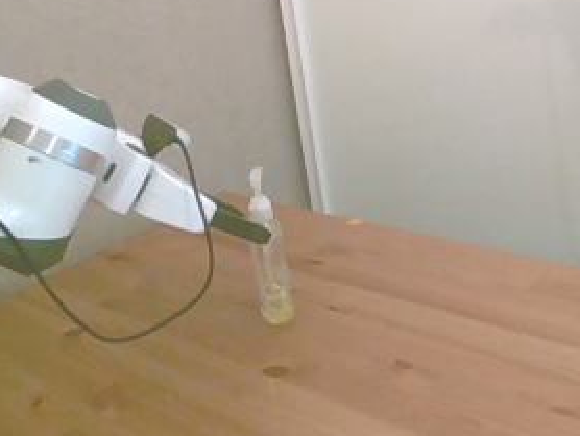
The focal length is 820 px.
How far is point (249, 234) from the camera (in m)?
0.939
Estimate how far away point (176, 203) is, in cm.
83.9
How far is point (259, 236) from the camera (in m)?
0.949
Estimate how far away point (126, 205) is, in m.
0.826
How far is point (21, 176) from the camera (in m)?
0.732
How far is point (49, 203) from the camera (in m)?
0.739
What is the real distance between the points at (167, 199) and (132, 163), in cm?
5.0
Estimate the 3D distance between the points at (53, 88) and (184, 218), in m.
0.187
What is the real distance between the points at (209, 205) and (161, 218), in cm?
5.0
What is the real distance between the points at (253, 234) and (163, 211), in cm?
13.9
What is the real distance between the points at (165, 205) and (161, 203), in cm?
0.5
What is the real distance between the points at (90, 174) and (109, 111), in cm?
6.2
